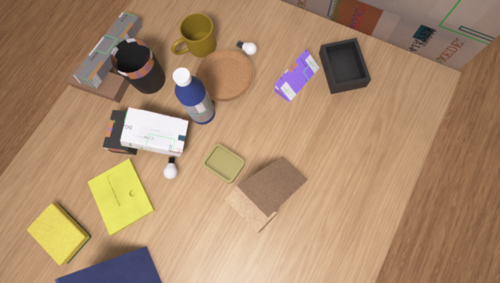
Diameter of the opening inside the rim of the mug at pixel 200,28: 3 in
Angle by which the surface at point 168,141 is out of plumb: 66°
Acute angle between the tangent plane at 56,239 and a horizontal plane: 0°
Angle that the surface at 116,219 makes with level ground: 0°
